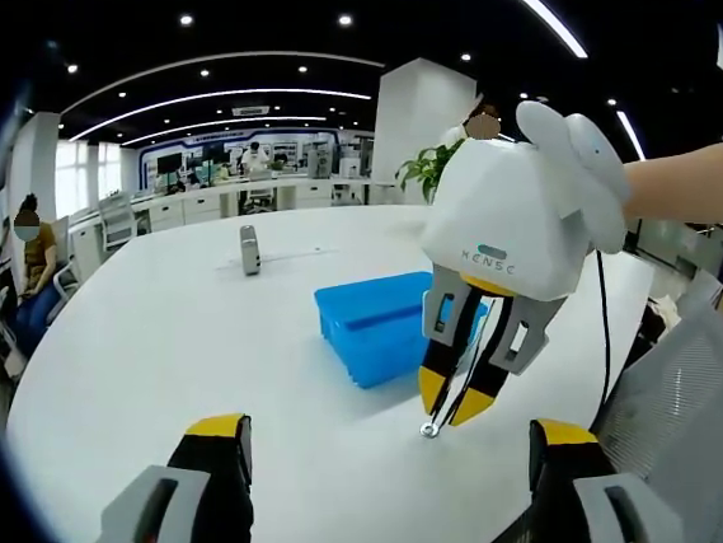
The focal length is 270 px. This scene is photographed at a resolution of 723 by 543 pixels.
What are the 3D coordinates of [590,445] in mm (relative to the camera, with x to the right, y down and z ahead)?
(79, 61, 52)

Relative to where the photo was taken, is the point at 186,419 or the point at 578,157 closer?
the point at 578,157

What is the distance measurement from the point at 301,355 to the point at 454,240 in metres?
0.236

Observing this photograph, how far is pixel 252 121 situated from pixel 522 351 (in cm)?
582.0

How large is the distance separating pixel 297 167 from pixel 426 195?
15.673 feet

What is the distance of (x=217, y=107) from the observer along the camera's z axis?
3.994 m

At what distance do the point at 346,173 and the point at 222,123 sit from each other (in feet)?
11.120

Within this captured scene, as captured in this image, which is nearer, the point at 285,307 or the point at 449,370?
the point at 449,370

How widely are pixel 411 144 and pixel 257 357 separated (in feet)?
9.581

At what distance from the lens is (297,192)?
2.533 metres

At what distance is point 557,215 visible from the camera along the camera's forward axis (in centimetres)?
6.6

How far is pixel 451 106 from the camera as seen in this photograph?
2.582 metres

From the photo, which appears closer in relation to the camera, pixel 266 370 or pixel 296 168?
pixel 266 370

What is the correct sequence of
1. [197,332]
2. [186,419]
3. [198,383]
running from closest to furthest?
[186,419] → [198,383] → [197,332]

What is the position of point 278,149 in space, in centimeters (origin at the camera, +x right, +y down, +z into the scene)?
(-170.1, -244.4, 480.1)

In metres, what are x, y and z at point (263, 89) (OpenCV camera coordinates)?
(-1.686, -2.976, 3.434)

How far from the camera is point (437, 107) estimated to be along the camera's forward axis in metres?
2.553

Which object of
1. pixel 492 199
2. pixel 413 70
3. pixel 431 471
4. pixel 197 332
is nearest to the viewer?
pixel 492 199

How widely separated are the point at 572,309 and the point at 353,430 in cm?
44.0

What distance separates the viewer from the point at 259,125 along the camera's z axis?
4.554 metres

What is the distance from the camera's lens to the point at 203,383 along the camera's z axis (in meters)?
0.221

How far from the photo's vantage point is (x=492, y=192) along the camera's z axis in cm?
7.7

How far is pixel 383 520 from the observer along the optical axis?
11.6 cm
